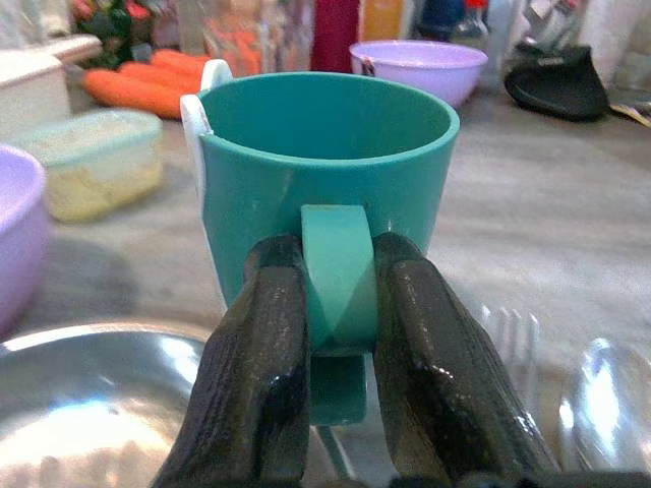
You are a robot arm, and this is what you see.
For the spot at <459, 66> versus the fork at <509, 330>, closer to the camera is the fork at <509, 330>.
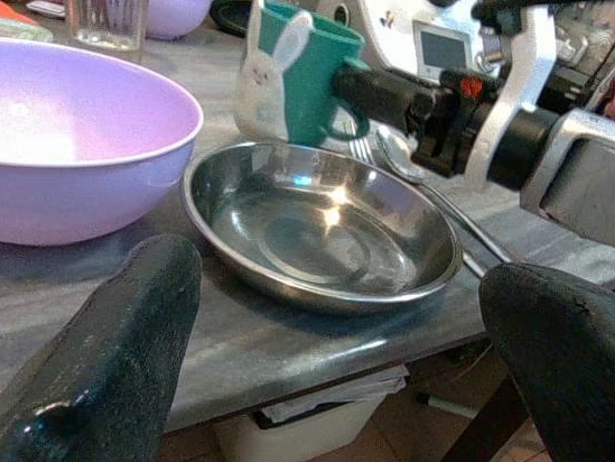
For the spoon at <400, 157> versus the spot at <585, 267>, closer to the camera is the spot at <585, 267>.
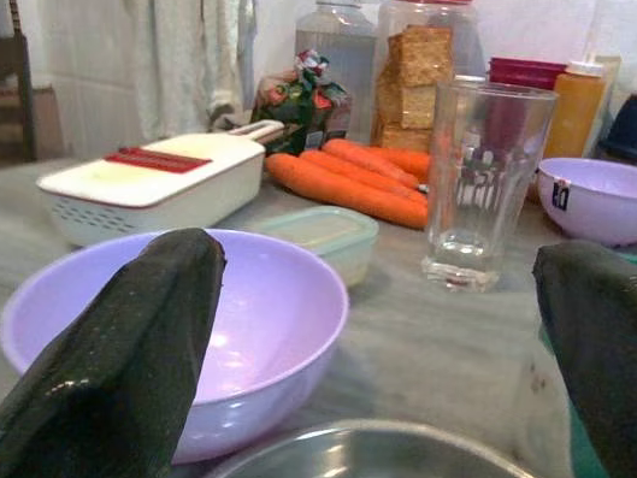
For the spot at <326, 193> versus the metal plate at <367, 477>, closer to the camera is the metal plate at <367, 477>.
